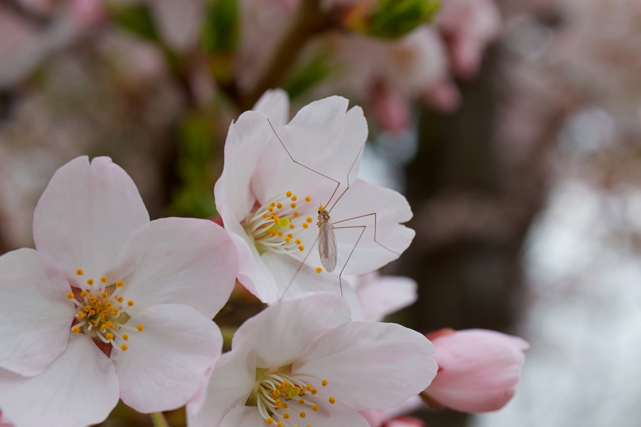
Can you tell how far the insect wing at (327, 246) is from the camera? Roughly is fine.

Looks like 13cm.

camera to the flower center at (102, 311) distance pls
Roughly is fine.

12cm.

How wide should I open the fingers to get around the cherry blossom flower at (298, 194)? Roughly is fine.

I'd put it at 3cm.

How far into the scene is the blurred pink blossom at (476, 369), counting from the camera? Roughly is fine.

It's roughly 13cm from the lens.

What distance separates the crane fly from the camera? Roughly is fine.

Looks like 14cm.

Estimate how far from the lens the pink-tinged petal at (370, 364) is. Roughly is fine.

It's 12cm away.

